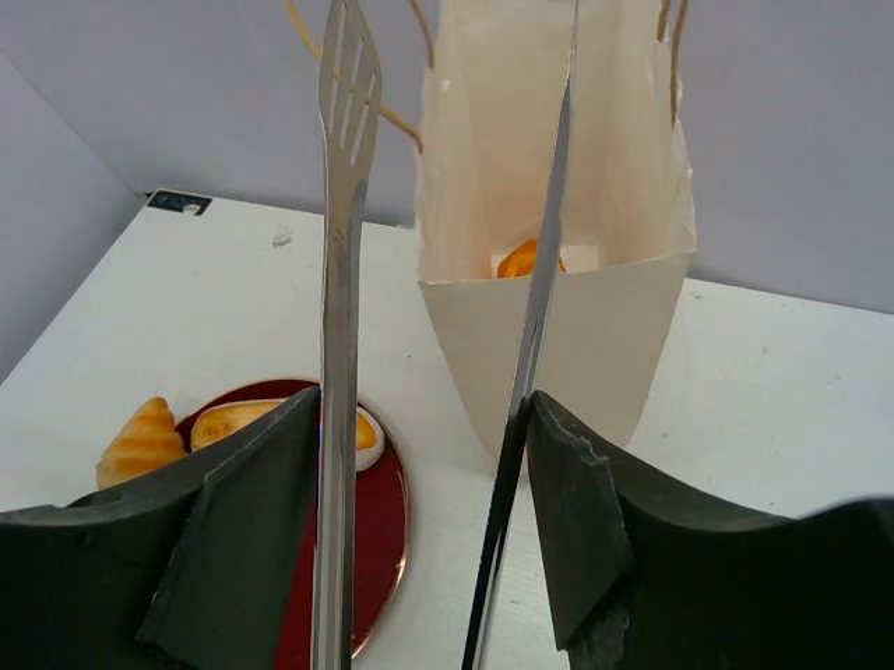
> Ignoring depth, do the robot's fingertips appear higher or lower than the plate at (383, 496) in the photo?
Higher.
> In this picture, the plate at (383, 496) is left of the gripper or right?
Left.
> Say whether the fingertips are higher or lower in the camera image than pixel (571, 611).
Higher.
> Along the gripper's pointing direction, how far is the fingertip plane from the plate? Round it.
Approx. 13 centimeters.
